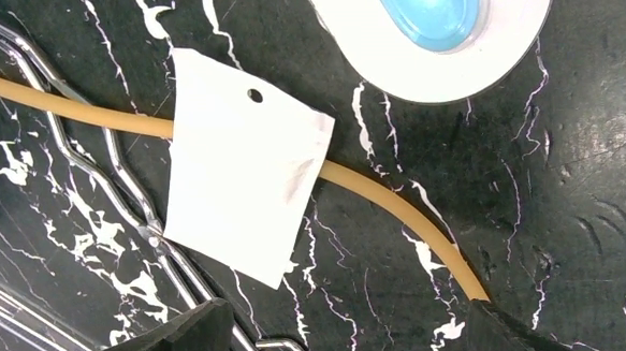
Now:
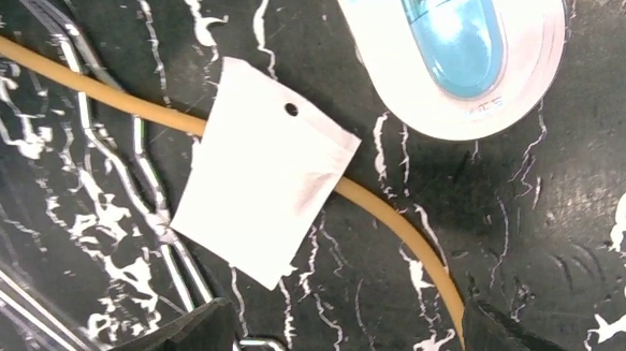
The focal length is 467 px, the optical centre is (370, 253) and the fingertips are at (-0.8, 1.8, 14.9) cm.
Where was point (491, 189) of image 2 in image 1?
[492, 152]
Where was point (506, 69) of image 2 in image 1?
[489, 8]
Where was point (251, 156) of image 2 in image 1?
[226, 152]
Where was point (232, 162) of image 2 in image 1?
[209, 162]
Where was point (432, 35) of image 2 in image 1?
out of view
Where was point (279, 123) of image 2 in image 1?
[246, 113]
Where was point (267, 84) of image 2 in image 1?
[225, 71]
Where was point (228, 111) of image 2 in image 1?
[191, 107]
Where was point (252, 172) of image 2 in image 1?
[231, 169]
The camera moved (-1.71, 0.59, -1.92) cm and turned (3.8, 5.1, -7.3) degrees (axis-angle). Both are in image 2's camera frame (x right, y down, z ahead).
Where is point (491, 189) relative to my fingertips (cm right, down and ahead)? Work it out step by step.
Match in image 1: (492, 152)
Lens distortion: small
With the camera's turn undone = (492, 152) rotated by (-3.8, -5.1, 7.3) degrees = (457, 199)
Disparity in x = 457 − 491 = -34 px
Pixels from centre = 457 − 370 = 87 px
Depth = (focal length × move right − pixels from centre × move ahead) ÷ disparity = (467 × (-1.71) − 87 × (-1.92)) ÷ (-34) = (-798.57 − (-167.04)) ÷ (-34) = -631.53 ÷ (-34) = 18.6 cm
Right of the camera = (x − centre x) × depth ÷ focal length = (491 − 370) × 18.6 ÷ 467 = 4.8 cm
Down from the camera = (y − centre y) × depth ÷ focal length = (189 − 253) × 18.6 ÷ 467 = -2.5 cm
From the fingertips = (right, down, depth) − fingertips = (4.8, -2.5, 18.6) − (-0.8, 1.8, 14.9) = (5.6, -4.3, 3.7) cm
Would the fingertips close on that exact spot? no
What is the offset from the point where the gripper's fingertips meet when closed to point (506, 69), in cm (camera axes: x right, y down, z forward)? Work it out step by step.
Match in image 1: (489, 8)
Lens distortion: small
With the camera's turn undone = (489, 8) rotated by (-3.8, -5.1, 7.3) degrees = (469, 64)
Disparity in x = 469 − 506 = -37 px
Pixels from centre = 469 − 370 = 99 px
Depth = (focal length × move right − pixels from centre × move ahead) ÷ disparity = (467 × (-1.71) − 99 × (-1.92)) ÷ (-37) = (-798.57 − (-190.08)) ÷ (-37) = -608.49 ÷ (-37) = 16.4 cm
Right of the camera = (x − centre x) × depth ÷ focal length = (506 − 370) × 16.4 ÷ 467 = 4.8 cm
Down from the camera = (y − centre y) × depth ÷ focal length = (69 − 253) × 16.4 ÷ 467 = -6.5 cm
From the fingertips = (right, down, depth) − fingertips = (4.8, -6.5, 16.4) − (-0.8, 1.8, 14.9) = (5.6, -8.3, 1.5) cm
Would the fingertips close on that exact spot? no
